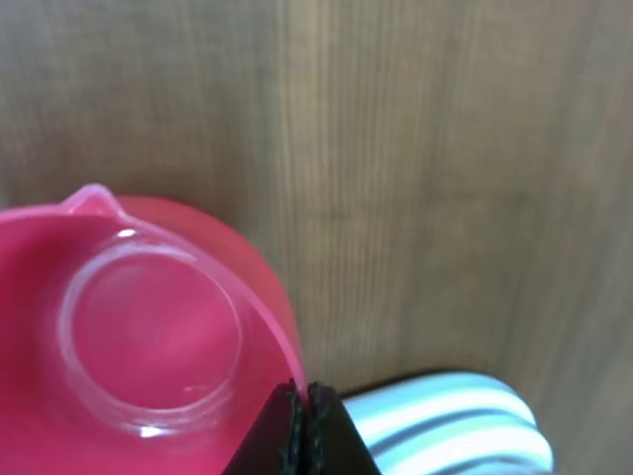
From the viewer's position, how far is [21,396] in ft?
0.375

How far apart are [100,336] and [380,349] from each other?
0.365 ft

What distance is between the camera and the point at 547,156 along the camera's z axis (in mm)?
177

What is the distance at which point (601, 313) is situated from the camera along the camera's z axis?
0.806 ft

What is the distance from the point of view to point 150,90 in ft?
0.384

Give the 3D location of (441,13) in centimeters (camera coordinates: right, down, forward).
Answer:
(3.5, -6.3, 13.5)

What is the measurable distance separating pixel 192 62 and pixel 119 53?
0.017 metres

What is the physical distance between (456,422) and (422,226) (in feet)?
0.268

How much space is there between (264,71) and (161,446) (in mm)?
107

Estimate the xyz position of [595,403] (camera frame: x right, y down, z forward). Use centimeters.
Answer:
(17.6, 10.5, 29.8)

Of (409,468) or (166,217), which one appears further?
(409,468)

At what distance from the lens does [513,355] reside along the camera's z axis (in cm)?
23.5

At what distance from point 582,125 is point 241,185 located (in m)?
0.128

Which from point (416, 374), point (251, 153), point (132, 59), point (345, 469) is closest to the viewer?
point (345, 469)

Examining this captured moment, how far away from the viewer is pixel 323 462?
64 mm

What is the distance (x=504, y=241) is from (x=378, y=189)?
0.220ft

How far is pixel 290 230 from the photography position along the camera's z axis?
0.152 m

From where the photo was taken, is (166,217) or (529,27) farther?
(529,27)

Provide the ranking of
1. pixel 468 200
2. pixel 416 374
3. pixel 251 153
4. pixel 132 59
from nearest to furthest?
pixel 132 59
pixel 251 153
pixel 468 200
pixel 416 374

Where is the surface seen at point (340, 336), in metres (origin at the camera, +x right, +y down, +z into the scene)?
(0.009, 0.038, 0.184)

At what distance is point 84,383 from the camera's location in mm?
128

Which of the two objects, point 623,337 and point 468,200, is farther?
point 623,337

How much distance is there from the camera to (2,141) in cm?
11.1
